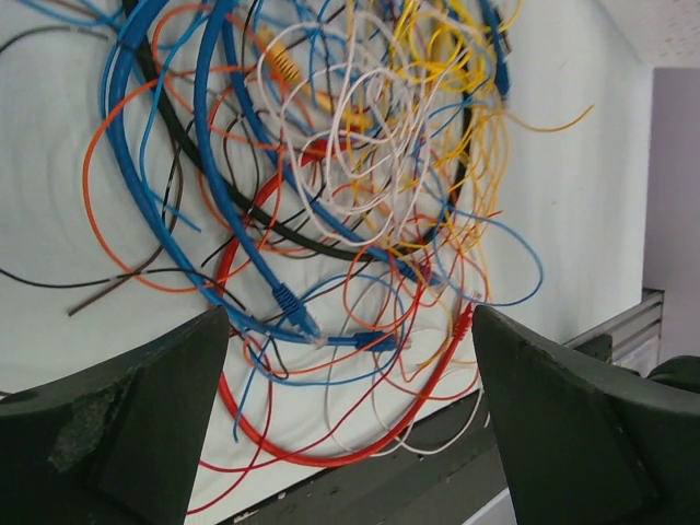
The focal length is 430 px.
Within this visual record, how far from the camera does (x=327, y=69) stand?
0.252 m

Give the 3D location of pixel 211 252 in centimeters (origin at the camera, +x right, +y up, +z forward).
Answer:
(-7.5, 0.7, 22.5)

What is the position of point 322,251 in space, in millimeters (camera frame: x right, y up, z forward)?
(-19, 9, 257)

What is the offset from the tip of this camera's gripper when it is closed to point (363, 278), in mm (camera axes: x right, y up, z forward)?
(9, 9, 143)

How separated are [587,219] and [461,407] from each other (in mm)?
280

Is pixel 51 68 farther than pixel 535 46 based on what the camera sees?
No

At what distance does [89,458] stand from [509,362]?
9.7 cm

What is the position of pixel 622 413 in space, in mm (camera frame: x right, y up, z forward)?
(42, -23, 67)

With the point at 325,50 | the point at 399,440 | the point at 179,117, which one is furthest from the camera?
the point at 399,440

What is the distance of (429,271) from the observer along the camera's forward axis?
0.957ft

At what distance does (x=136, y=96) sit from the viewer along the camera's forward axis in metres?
0.195

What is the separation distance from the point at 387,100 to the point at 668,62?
1.477ft

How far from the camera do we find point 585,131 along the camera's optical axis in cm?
47.3

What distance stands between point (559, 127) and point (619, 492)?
442 millimetres

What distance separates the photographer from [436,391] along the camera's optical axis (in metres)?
0.355

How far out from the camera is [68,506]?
0.070m

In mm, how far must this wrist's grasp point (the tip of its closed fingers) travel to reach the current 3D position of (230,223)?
96

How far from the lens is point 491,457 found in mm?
409

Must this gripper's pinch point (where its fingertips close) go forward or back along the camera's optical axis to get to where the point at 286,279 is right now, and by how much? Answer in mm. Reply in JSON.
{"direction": "forward", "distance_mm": 106}

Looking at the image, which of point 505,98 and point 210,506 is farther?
point 505,98

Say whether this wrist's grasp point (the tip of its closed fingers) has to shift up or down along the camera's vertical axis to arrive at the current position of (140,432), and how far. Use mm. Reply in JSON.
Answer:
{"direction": "down", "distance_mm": 17}

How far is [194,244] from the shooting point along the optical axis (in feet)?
0.720

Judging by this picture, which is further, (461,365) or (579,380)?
(461,365)

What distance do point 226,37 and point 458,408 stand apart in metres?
0.329

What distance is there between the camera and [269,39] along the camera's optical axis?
0.228 metres

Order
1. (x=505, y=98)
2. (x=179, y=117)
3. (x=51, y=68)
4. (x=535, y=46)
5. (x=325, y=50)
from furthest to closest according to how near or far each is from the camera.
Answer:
(x=535, y=46) > (x=505, y=98) > (x=325, y=50) > (x=179, y=117) > (x=51, y=68)

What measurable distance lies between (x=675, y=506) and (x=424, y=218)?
0.881 feet
